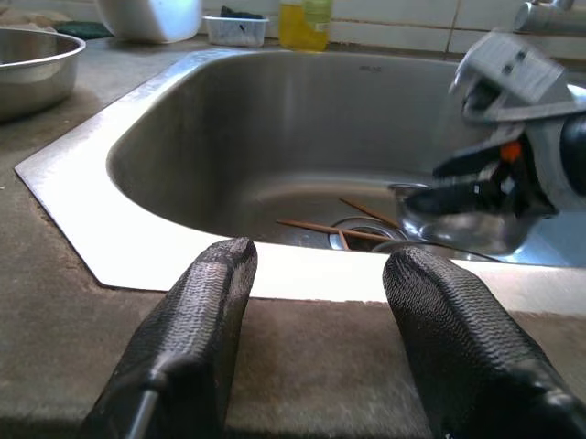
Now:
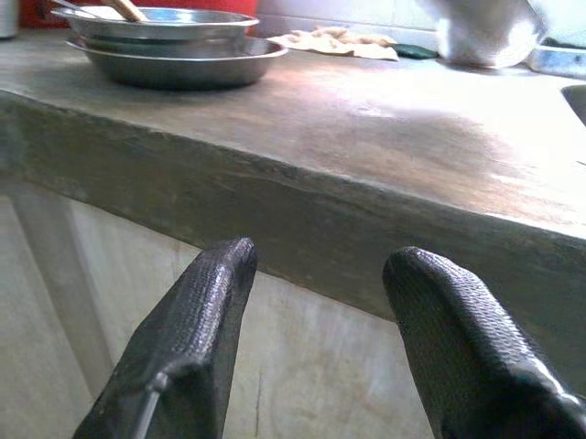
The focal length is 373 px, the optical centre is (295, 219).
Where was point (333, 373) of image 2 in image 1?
out of view
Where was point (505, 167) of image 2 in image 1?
out of view
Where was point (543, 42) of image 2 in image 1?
[220, 12]
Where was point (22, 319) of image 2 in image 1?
out of view
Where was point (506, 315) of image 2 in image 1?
on the gripper
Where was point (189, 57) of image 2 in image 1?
out of view
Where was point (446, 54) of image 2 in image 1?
[109, 31]
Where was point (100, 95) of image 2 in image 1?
out of view
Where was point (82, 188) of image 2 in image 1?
out of view
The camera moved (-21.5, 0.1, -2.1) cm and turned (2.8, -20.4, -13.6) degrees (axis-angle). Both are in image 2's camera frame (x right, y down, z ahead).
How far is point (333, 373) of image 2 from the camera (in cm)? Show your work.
Same point in image 1: out of view, so can't triangulate
Depth: about 28.1 cm
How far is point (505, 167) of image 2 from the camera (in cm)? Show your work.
Same point in image 1: out of view, so can't triangulate
Depth: about 20.3 cm
